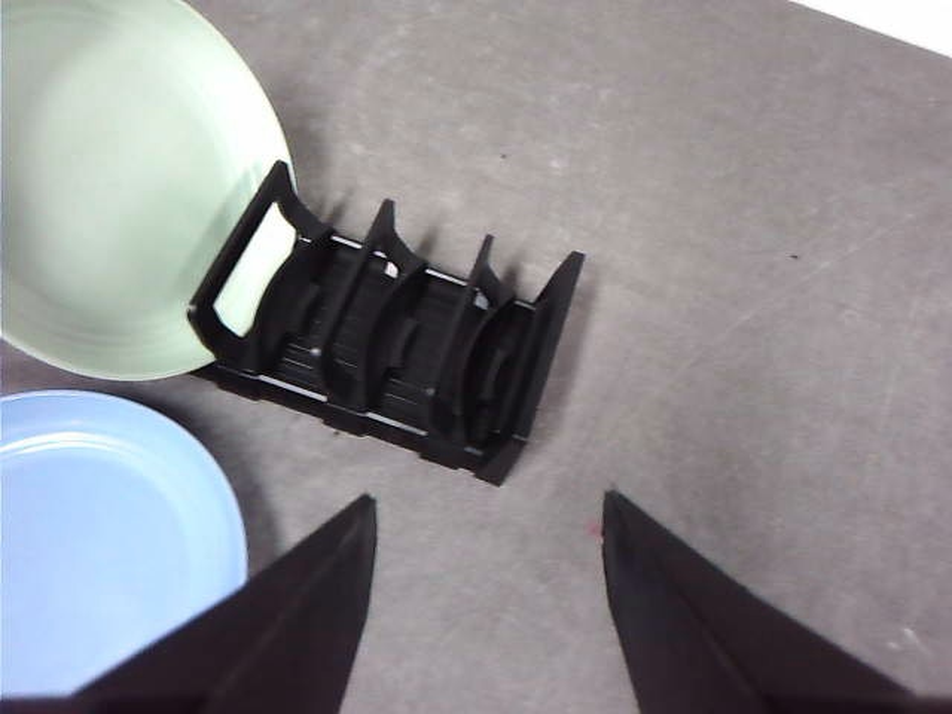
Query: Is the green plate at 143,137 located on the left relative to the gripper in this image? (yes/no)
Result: Yes.
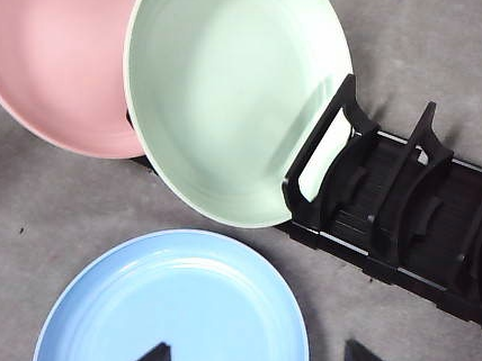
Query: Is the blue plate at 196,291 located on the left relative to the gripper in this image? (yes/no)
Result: Yes.
